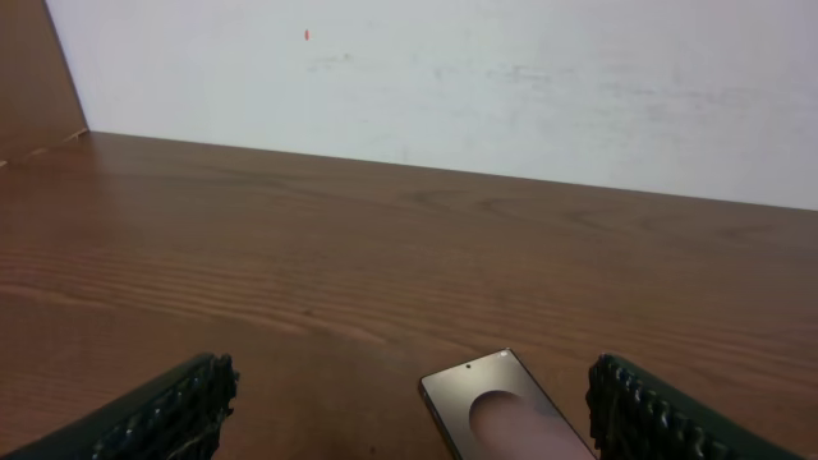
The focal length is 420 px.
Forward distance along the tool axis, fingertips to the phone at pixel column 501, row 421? 4.3 inches
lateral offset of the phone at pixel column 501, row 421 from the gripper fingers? 2.2 inches right
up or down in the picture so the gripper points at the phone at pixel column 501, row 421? down
